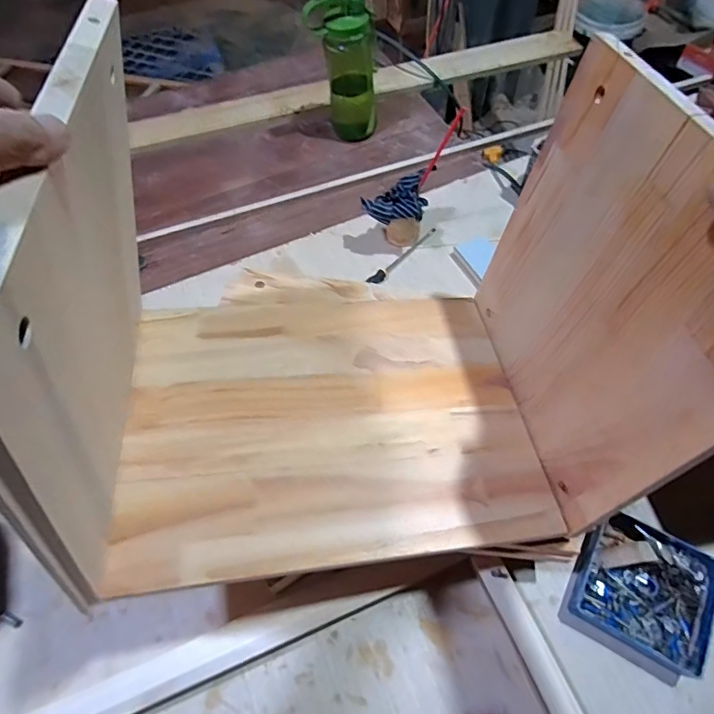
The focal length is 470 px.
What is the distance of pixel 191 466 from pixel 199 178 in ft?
2.395

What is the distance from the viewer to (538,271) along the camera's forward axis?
20.74 inches

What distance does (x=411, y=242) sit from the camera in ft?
2.811

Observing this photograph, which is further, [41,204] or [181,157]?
[181,157]

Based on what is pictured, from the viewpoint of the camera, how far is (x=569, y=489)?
1.606ft

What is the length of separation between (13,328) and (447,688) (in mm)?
580

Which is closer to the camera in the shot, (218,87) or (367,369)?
(367,369)

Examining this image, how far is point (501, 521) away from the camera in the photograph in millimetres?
492

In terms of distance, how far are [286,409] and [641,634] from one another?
482 mm

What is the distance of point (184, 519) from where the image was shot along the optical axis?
0.459 m

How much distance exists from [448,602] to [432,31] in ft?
6.326

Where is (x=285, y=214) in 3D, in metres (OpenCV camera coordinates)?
(-0.143, -0.287, 0.946)

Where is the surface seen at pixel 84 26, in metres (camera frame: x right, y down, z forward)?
(-0.185, -0.224, 0.319)

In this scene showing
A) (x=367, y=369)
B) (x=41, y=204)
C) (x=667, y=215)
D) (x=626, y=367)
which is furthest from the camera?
(x=367, y=369)

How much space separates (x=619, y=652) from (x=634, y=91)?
1.947 ft

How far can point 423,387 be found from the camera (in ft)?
1.914

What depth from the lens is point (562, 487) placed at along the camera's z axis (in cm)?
50.4

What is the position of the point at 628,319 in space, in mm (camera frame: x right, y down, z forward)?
(232, -32, 401)

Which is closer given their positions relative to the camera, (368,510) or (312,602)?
(368,510)

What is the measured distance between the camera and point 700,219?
1.087ft

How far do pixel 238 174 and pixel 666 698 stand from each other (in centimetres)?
108.3

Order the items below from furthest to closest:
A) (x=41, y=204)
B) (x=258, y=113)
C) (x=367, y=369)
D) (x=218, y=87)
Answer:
(x=218, y=87) → (x=258, y=113) → (x=367, y=369) → (x=41, y=204)

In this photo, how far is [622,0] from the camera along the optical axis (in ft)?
6.124
